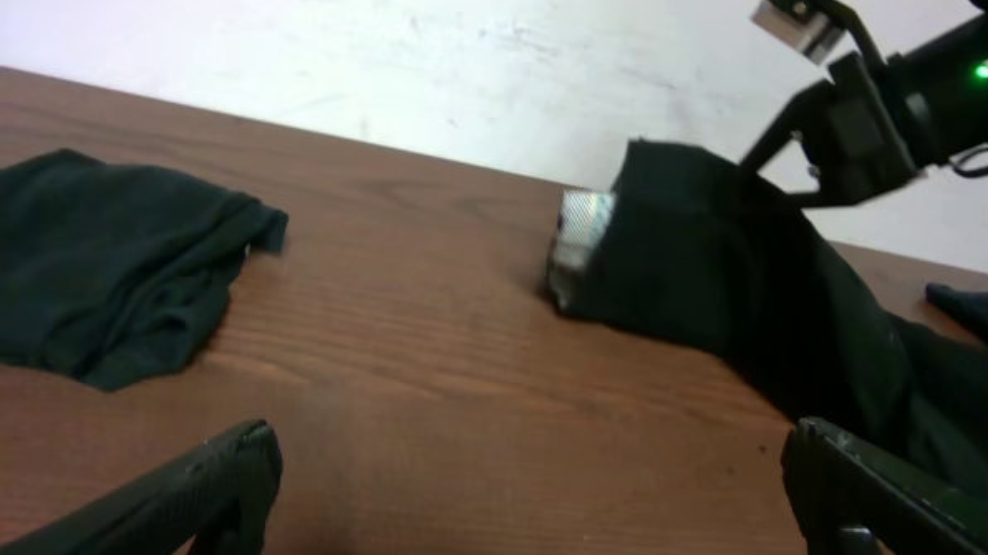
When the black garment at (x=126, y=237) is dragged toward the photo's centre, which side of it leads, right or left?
right
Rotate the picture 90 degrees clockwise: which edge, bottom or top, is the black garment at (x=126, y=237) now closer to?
top
